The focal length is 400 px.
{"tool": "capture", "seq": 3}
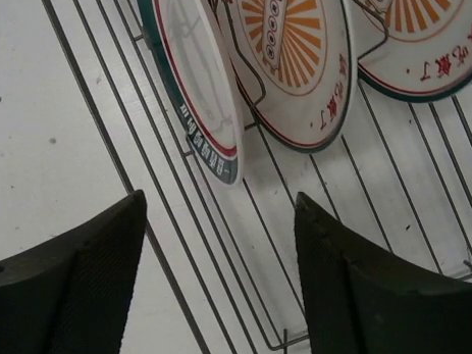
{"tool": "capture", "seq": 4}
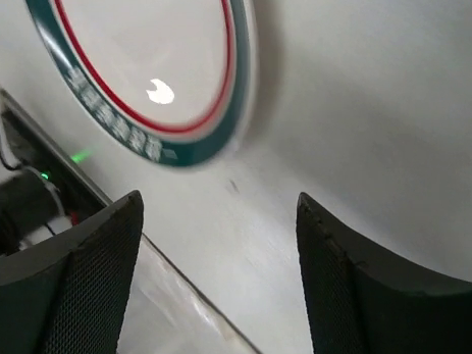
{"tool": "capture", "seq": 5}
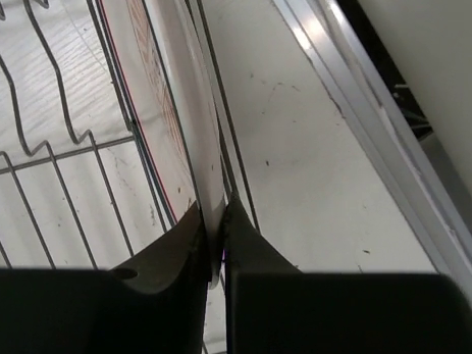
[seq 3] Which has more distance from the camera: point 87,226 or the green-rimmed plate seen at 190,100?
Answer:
I think the green-rimmed plate seen at 190,100.
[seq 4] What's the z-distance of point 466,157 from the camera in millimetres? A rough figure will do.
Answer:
Its depth is about 130 mm.
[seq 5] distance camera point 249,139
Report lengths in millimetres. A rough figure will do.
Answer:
304 mm from the camera.
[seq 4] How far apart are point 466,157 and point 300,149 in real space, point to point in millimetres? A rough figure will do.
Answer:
My estimate is 68 mm.
